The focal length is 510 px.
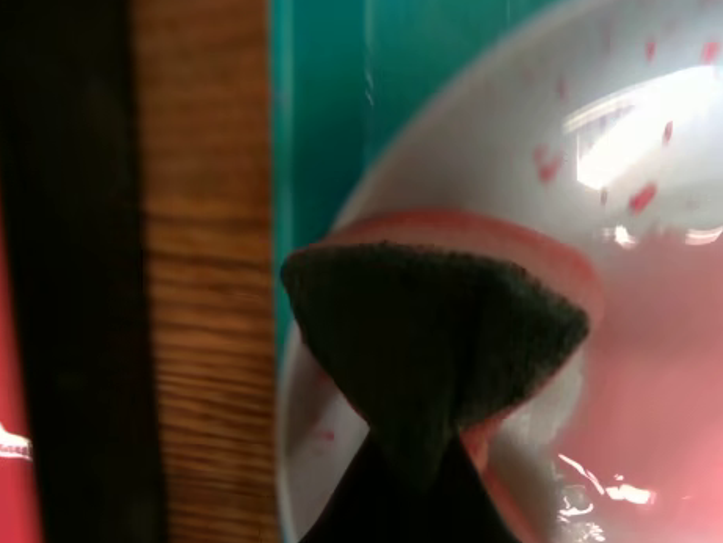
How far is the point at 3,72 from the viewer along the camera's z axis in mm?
127

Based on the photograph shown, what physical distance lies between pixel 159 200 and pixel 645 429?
123 millimetres

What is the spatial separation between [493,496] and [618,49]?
9.5 centimetres

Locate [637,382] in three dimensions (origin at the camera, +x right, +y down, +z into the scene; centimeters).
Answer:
(5.8, 2.3, 10.1)

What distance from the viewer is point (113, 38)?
12.0cm

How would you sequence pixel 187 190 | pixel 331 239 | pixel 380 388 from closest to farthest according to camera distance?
pixel 380 388, pixel 331 239, pixel 187 190

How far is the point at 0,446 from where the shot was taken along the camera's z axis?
0.147m

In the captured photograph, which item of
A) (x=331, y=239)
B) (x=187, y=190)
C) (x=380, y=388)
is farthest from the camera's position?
(x=187, y=190)

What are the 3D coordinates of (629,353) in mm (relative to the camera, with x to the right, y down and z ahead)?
(56, 17, 100)

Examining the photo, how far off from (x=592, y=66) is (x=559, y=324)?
0.048m

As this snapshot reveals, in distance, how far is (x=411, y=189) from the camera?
0.329 ft

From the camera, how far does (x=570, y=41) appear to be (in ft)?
0.287

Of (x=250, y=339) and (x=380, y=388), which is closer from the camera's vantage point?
(x=380, y=388)

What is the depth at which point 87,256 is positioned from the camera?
0.132m

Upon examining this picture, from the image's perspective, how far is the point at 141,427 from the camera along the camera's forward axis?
0.454ft

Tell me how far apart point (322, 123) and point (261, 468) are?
0.088 meters

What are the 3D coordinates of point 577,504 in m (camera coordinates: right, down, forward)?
(0.048, 0.052, 0.108)

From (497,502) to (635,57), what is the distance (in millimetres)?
96

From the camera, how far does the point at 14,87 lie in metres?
0.127

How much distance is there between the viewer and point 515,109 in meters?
0.093

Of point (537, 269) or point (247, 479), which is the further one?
point (247, 479)

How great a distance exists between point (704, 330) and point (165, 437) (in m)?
0.132

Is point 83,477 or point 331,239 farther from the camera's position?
point 83,477
